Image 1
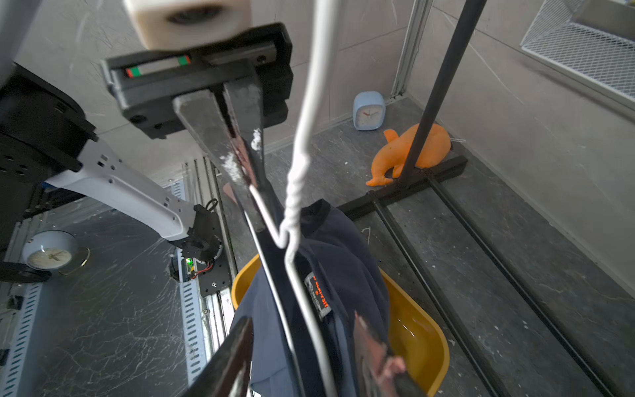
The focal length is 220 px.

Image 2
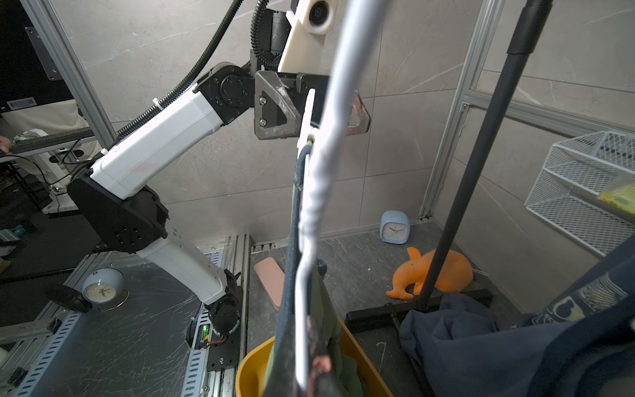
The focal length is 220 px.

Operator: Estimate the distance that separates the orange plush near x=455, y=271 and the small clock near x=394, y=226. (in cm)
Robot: roughly 20.6 cm
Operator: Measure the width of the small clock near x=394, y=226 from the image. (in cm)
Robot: roughly 9.5 cm
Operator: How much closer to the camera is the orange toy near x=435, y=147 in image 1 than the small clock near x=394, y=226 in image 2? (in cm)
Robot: 18.4 cm
